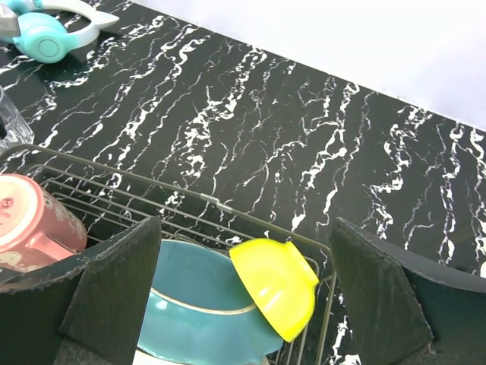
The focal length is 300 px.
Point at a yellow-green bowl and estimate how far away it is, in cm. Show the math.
Position in the image: (277, 277)
Edges: (252, 239), (307, 322)
Size in the image = sqrt((307 - 252)^2 + (322 - 239)^2) = 100 px
Real size ≈ 9.7 cm
Distance = focal length * real size / size in the image = 300 * 9.7 / 100 = 29.1 cm
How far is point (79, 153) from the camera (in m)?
0.485
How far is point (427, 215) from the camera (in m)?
0.483
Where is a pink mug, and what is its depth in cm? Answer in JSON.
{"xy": [41, 233], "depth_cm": 29.3}
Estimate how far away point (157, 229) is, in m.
0.149
